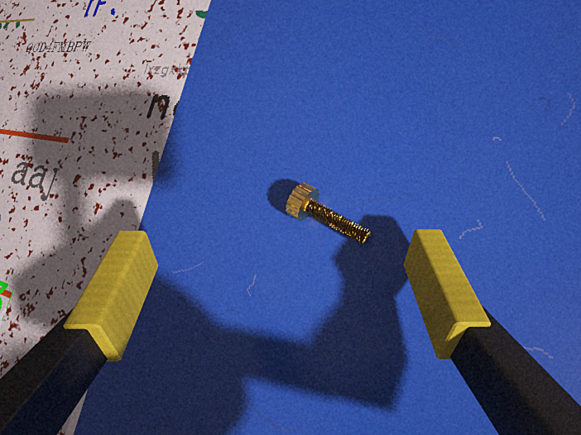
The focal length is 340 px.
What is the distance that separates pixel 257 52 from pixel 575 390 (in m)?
0.178

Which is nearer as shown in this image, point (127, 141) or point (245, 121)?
point (245, 121)

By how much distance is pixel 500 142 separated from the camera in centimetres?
11.9

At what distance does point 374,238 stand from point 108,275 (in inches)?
3.49

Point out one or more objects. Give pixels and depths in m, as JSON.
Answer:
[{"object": "bolt", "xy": [308, 205], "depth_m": 0.128}]

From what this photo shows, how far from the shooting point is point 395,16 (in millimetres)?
144

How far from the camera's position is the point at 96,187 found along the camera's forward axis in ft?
0.595

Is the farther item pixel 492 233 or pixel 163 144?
pixel 163 144

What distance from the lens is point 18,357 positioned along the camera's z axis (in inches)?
6.80

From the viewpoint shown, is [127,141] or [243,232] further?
[127,141]

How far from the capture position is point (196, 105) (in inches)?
6.71

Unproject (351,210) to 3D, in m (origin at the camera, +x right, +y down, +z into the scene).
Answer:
(0.024, -0.003, 0.132)

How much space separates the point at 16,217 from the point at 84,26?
12.8cm

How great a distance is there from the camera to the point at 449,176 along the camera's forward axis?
122mm

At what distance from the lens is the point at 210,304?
14.3cm

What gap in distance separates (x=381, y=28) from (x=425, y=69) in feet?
0.096

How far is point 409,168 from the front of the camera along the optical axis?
12.8 centimetres

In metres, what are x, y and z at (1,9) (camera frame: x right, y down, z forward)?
(-0.222, -0.160, 0.258)
